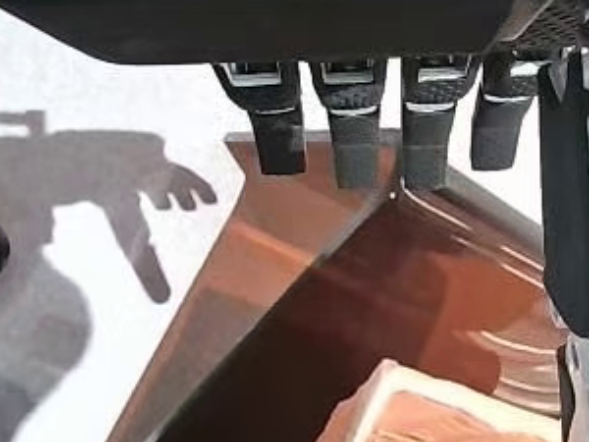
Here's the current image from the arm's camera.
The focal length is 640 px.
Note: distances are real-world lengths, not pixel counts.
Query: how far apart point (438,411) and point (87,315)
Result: 15.8 inches
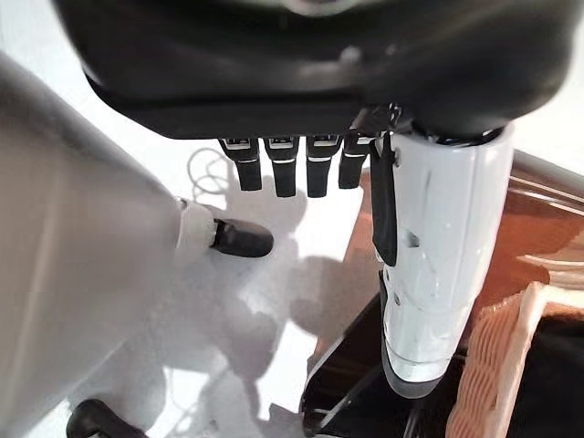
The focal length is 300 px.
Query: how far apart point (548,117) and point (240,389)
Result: 35.4 inches
